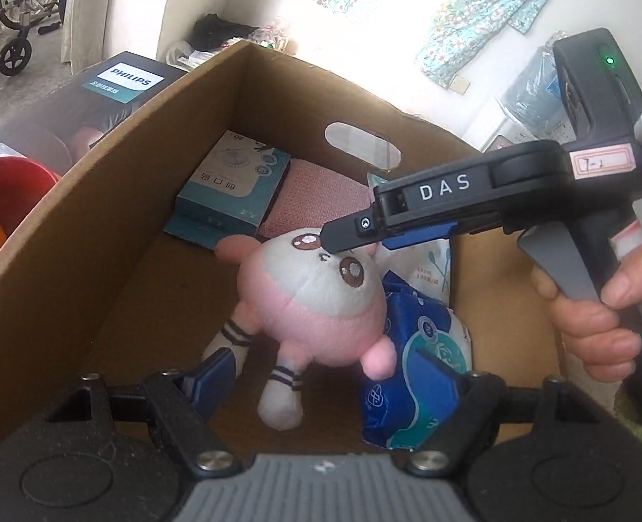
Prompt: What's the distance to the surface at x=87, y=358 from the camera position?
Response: About 194 mm.

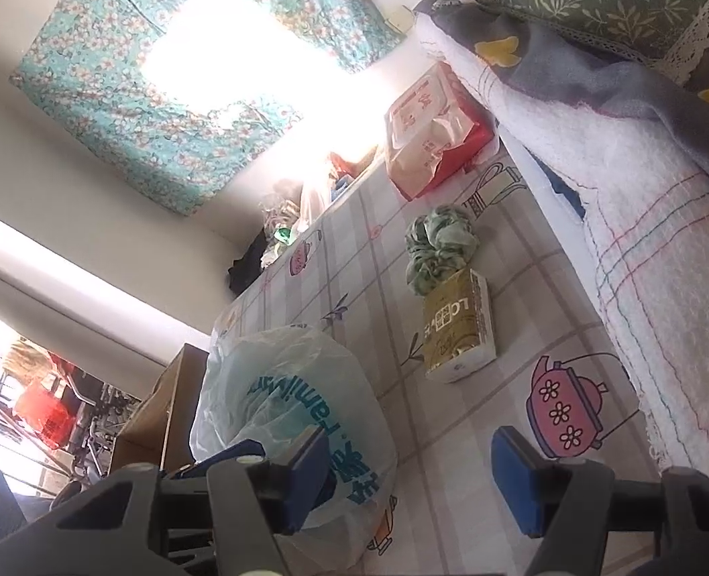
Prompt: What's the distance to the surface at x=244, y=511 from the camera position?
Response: About 74 mm.

